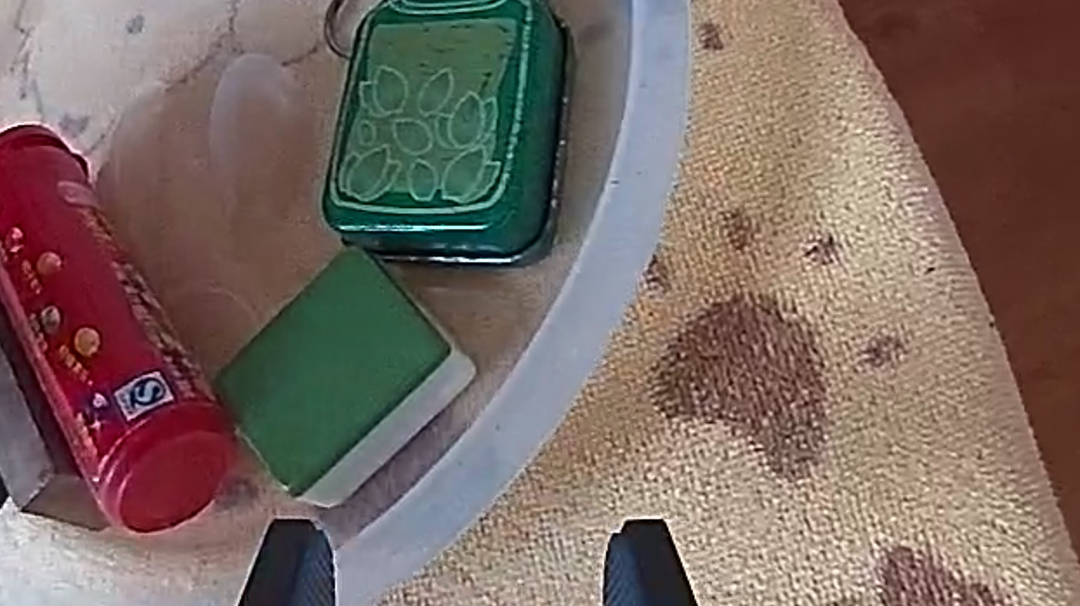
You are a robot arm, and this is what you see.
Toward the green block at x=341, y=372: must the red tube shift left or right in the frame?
right

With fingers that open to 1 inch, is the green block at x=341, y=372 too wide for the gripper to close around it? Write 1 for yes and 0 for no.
1

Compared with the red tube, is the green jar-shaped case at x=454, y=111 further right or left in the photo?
right

